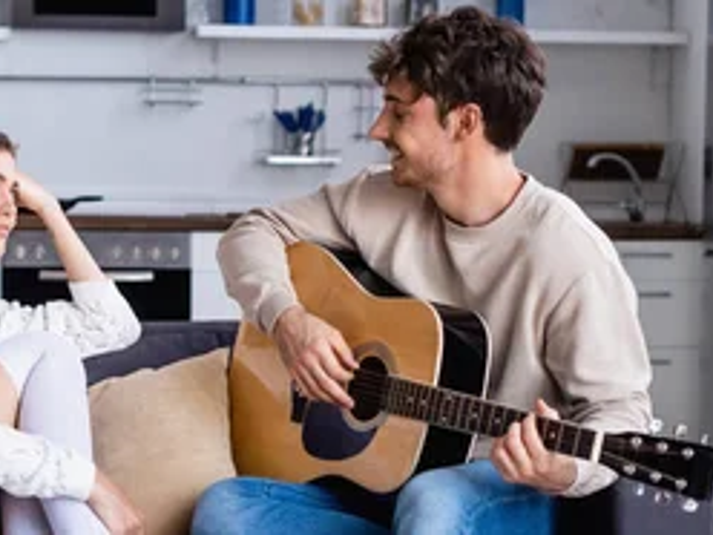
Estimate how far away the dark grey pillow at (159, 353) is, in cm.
342.3
